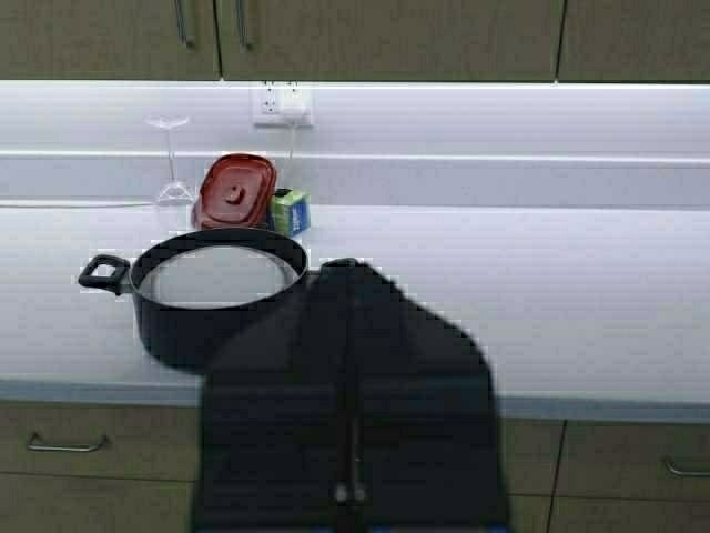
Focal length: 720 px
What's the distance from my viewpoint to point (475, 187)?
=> Close to 130 centimetres.
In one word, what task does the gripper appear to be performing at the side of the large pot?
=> Grasping
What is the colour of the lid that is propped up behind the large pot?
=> Dark red
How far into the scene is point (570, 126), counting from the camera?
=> Around 125 centimetres.
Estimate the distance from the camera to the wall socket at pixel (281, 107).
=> The camera is 126 centimetres from the wall socket at pixel (281, 107).
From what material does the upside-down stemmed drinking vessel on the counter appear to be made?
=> It appears to be made of clear glass.
